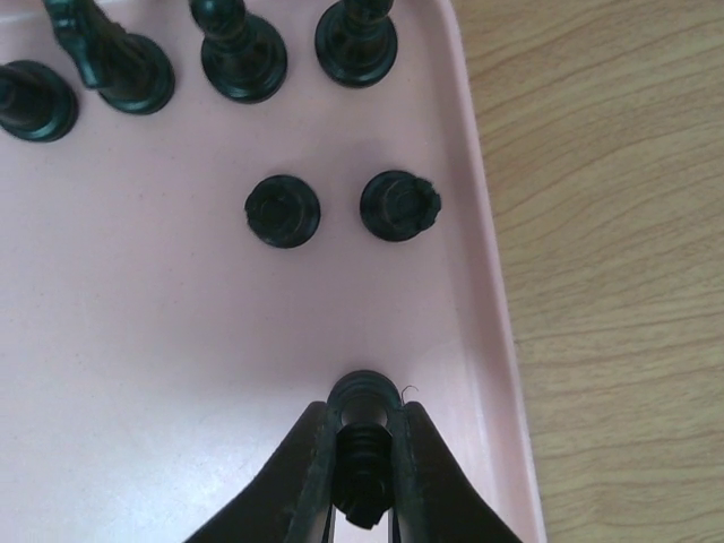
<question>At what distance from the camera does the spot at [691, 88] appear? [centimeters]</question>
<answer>Approximately 11.7 centimeters.</answer>
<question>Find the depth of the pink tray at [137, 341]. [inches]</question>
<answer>The camera is 4.4 inches from the pink tray at [137, 341].</answer>
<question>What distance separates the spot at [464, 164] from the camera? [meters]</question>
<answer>Maybe 0.105 meters.</answer>
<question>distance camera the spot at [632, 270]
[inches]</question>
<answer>Estimated at 4.9 inches.</answer>
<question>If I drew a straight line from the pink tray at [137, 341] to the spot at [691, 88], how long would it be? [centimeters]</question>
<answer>I get 16.0 centimeters.</answer>
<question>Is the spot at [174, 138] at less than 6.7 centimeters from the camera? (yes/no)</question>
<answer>No</answer>
